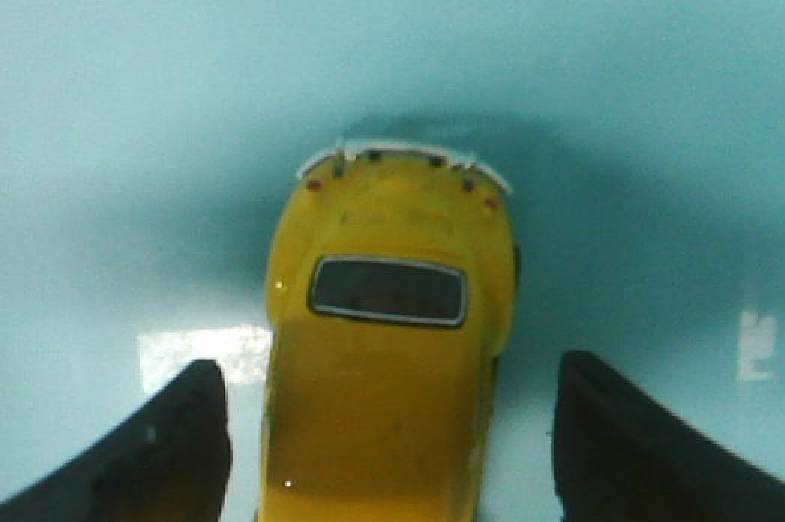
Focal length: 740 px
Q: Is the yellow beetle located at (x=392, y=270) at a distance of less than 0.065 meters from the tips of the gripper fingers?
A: yes
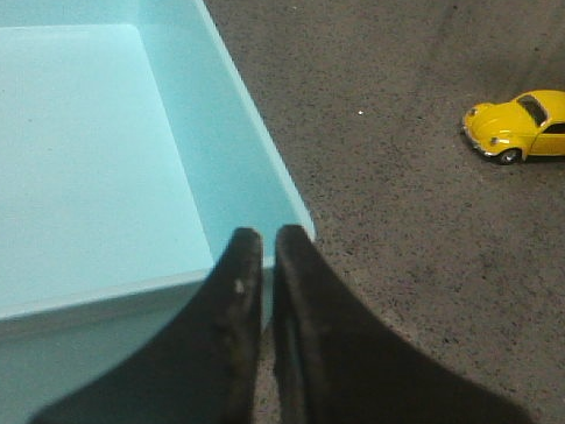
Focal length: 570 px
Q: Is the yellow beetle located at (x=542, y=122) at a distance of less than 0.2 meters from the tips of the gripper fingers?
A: no
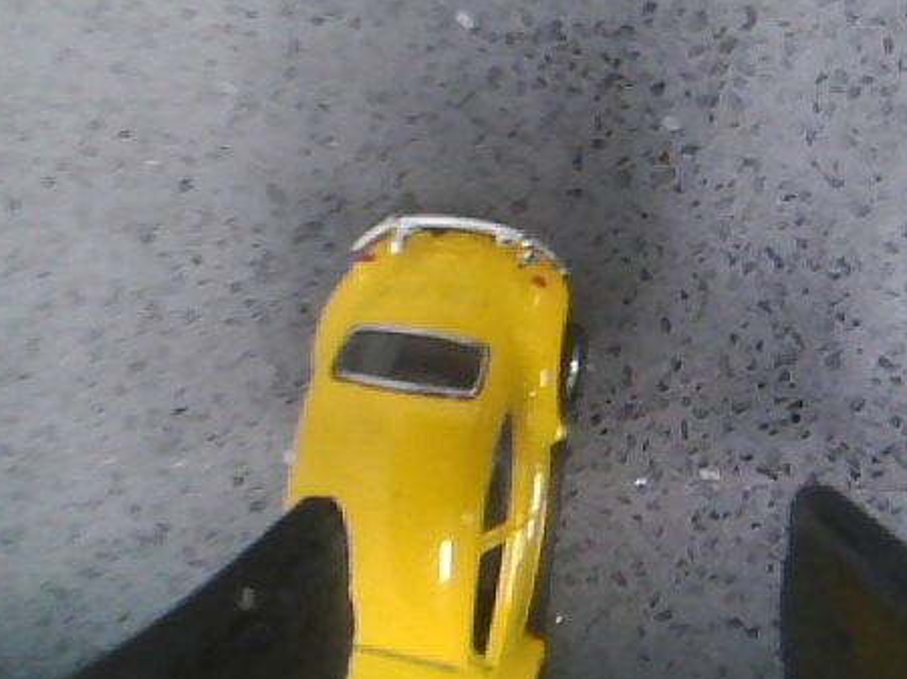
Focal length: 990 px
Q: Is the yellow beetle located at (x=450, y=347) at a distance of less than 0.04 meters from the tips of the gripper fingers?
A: no
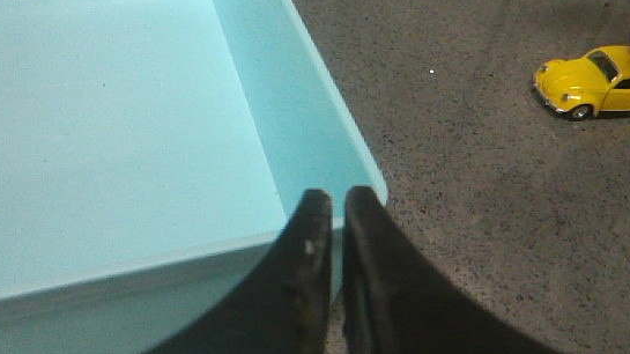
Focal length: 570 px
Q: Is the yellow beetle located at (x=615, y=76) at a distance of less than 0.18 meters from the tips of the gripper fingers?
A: no
